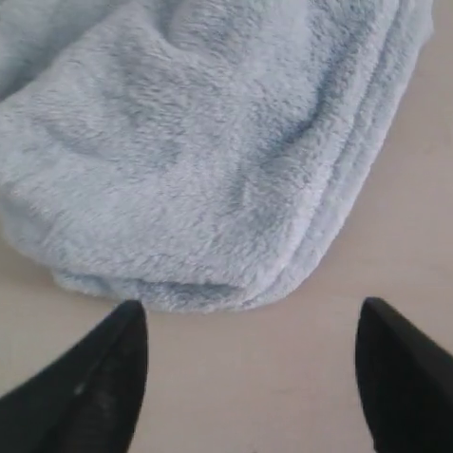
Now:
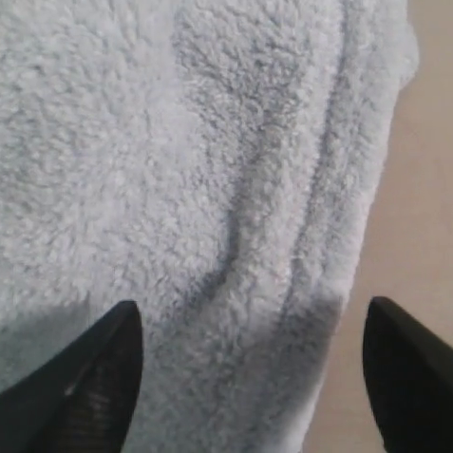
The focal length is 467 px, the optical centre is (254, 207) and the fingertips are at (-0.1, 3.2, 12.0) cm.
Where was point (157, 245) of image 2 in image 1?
[278, 96]
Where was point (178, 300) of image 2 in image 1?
[279, 136]
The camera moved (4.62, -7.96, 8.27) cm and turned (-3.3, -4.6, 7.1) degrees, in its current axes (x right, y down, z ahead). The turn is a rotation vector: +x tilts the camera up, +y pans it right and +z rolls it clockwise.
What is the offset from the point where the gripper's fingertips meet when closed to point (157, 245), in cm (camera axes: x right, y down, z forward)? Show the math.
In image 1: (278, 96)
Lens distortion: small
Corrected for the turn = (278, 96) rotated by (3.3, 4.6, -7.1) degrees = (300, 62)
Disparity in y = 62 − 245 = -183 px
Pixels from centre = 62 − 207 = -145 px
Depth = (focal length × move down − pixels from centre × move ahead) / disparity = (467 × (-7.96) − (-145) × 8.27) / (-183) = (-3717.32 − (-1199.15)) / (-183) = -2518.17 / (-183) = 13.8 cm
Right of the camera = (x − centre x) × depth / focal length = (157 − 254) × 13.8 / 467 = -2.9 cm
Down from the camera = (y − centre y) × depth / focal length = (245 − 207) × 13.8 / 467 = 1.1 cm
Offset = (right, down, depth) − fingertips = (-2.9, 1.1, 13.8) − (-0.1, 3.2, 12.0) = (-2.8, -2.1, 1.8) cm
Is that point where the fingertips would close? no
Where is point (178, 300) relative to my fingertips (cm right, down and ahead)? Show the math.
In image 1: (279, 136)
Lens distortion: small
Corrected for the turn = (279, 136) rotated by (3.3, 4.6, -7.1) degrees = (306, 103)
Disparity in y = 103 − 300 = -197 px
Pixels from centre = 103 − 207 = -104 px
Depth = (focal length × move down − pixels from centre × move ahead) / disparity = (467 × (-7.96) − (-104) × 8.27) / (-197) = (-3717.32 − (-860.08)) / (-197) = -2857.24 / (-197) = 14.5 cm
Right of the camera = (x − centre x) × depth / focal length = (178 − 254) × 14.5 / 467 = -2.4 cm
Down from the camera = (y − centre y) × depth / focal length = (300 − 207) × 14.5 / 467 = 2.9 cm
Offset = (right, down, depth) − fingertips = (-2.4, 2.9, 14.5) − (-0.1, 3.2, 12.0) = (-2.3, -0.3, 2.5) cm
Is that point where the fingertips would close? no
